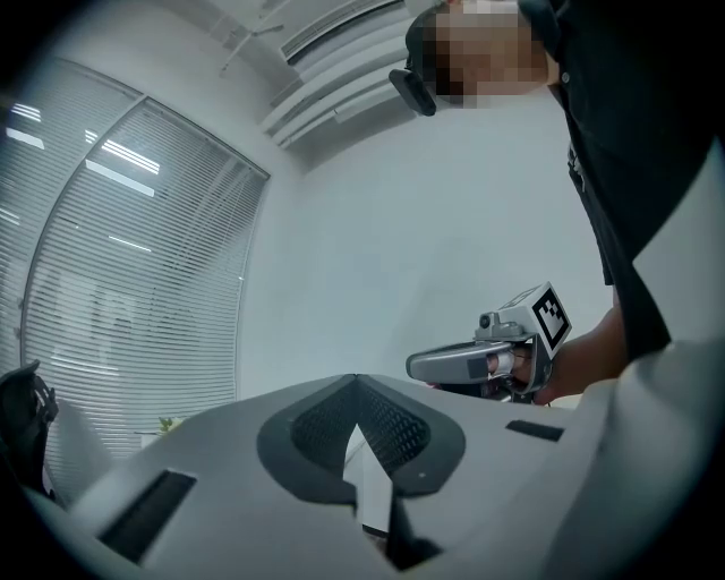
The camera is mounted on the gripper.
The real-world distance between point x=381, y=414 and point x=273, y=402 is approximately 54 mm.
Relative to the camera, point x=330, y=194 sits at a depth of 1180 mm.
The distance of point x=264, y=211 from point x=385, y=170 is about 922 mm.
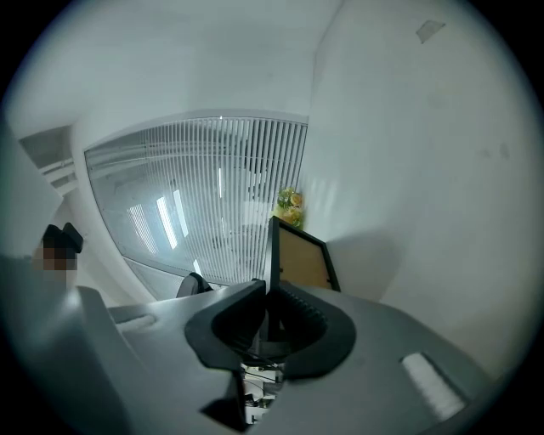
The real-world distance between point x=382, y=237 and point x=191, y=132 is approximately 749 mm.
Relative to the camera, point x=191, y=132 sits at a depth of 485 mm.
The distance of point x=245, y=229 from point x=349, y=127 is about 673 mm.
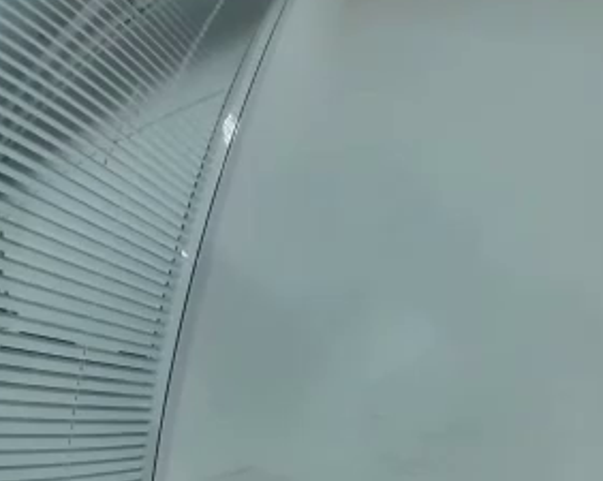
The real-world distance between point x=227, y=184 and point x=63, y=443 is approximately 610 mm.
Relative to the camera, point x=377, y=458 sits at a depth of 582 mm.
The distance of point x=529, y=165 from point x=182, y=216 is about 775 mm.
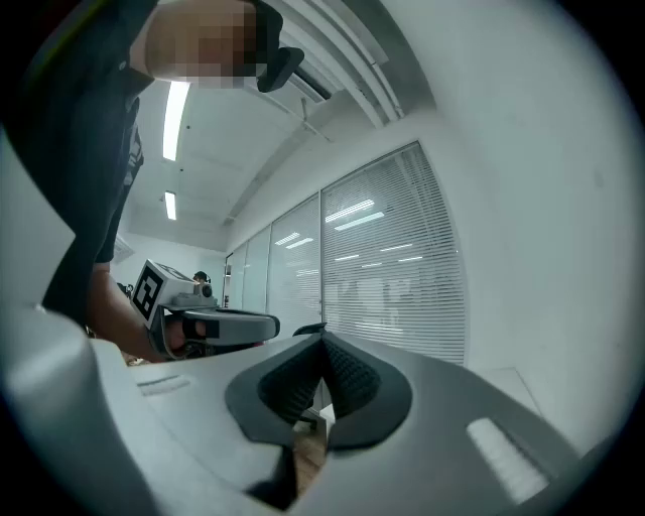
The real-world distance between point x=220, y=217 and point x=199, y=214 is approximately 732 mm.
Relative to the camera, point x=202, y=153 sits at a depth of 2254 mm.
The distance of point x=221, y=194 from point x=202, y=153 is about 1333 mm.
